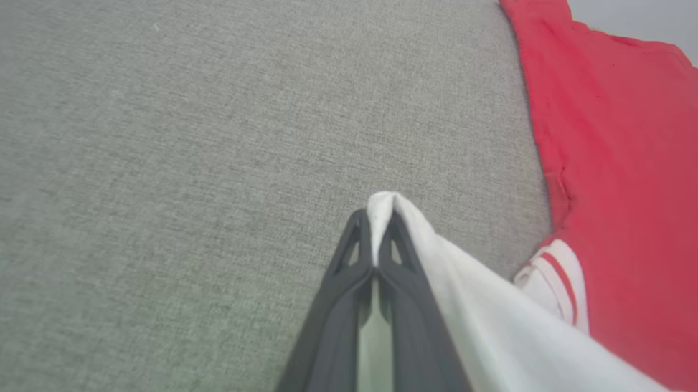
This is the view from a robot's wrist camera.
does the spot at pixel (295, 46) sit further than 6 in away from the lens yep
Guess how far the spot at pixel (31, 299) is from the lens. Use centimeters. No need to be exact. 12 cm
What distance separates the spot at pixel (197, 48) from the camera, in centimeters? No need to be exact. 19 cm
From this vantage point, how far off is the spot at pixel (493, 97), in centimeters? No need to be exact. 20 cm
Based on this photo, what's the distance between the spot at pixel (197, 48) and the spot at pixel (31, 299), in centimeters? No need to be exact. 14 cm
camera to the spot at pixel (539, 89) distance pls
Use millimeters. 213 mm
